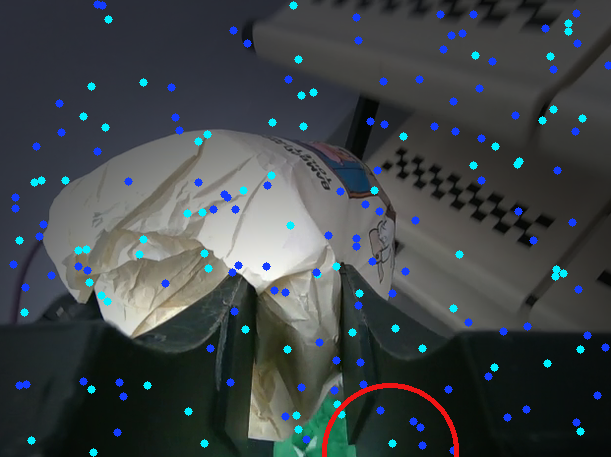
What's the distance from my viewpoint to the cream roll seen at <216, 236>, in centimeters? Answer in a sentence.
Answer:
I'd estimate 12.6 cm.
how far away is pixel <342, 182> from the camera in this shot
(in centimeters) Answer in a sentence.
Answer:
Its depth is about 15.2 cm.
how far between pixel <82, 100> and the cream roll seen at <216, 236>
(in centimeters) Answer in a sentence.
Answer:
I get 56.2 cm.
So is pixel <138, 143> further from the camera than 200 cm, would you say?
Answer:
No.
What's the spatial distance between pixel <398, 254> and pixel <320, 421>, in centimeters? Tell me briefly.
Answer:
~27.7 cm
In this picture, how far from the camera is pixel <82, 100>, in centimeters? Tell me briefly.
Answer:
Roughly 56.1 cm from the viewpoint.
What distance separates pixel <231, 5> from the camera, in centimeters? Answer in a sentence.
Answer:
The camera is 65.6 cm from pixel <231, 5>.
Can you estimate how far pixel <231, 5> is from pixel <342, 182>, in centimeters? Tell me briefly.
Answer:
63.9 cm
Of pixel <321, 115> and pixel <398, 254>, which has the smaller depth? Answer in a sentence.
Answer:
The closer one is pixel <398, 254>.
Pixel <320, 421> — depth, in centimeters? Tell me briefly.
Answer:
Depth: 42.4 cm.
